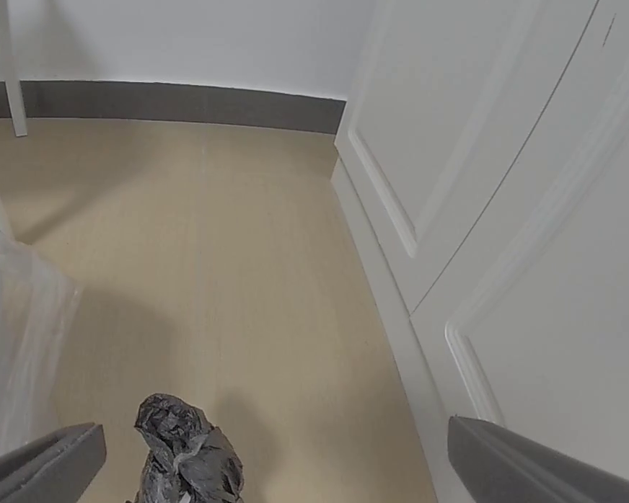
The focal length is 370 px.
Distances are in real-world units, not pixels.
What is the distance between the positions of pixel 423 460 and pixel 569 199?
33.9cm

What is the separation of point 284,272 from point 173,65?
53.3cm

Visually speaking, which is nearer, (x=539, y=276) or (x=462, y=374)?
(x=539, y=276)

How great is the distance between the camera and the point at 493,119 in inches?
12.68

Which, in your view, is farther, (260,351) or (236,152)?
(236,152)

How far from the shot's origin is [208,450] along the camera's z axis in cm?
23.1

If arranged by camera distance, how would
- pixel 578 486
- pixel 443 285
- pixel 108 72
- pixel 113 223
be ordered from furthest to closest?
pixel 108 72 → pixel 113 223 → pixel 443 285 → pixel 578 486

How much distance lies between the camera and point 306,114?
0.888 meters

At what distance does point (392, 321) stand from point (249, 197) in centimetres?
34.6

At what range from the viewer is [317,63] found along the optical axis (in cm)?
80.0

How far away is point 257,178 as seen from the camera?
730mm

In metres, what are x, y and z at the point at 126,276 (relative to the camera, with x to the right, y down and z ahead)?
(-0.265, 0.036, 0.487)

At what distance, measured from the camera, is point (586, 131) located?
229 millimetres

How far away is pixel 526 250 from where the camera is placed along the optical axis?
0.289 meters

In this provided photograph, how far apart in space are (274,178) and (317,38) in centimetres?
33.3

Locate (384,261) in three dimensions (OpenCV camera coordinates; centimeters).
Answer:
(10.2, 1.4, 54.6)

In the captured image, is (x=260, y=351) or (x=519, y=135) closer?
(x=519, y=135)

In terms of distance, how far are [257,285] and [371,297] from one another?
17.8 centimetres

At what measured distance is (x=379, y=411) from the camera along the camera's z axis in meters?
0.450

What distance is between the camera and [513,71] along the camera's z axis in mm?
292

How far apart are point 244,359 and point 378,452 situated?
19.8 centimetres

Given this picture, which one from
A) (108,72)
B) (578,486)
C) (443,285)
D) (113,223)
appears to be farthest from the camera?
(108,72)

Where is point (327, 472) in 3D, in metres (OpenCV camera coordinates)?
(0.019, 0.245, 0.381)
